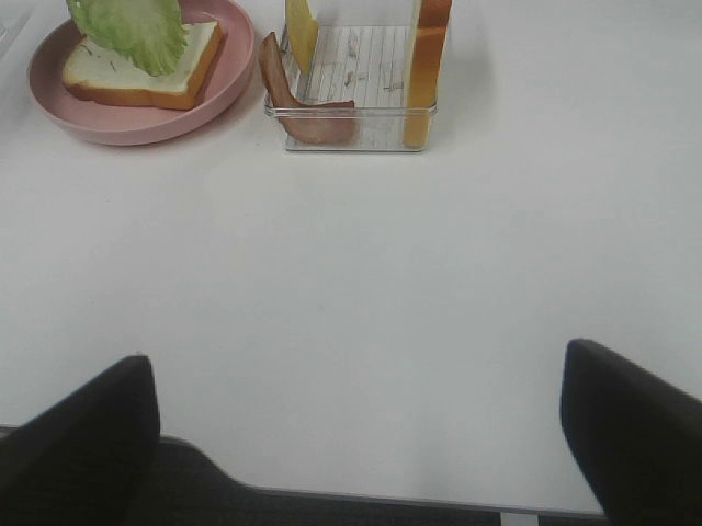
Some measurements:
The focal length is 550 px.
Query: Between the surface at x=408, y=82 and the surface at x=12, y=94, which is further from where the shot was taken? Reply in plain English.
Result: The surface at x=12, y=94 sits farther back.
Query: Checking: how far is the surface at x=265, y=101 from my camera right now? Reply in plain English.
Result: About 0.414 m.
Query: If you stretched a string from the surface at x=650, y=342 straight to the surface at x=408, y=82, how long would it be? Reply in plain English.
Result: Close to 0.232 m.
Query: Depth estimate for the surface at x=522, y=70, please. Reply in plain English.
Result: Around 0.488 m.
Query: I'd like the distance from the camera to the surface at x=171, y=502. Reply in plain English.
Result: It's about 0.308 m away.
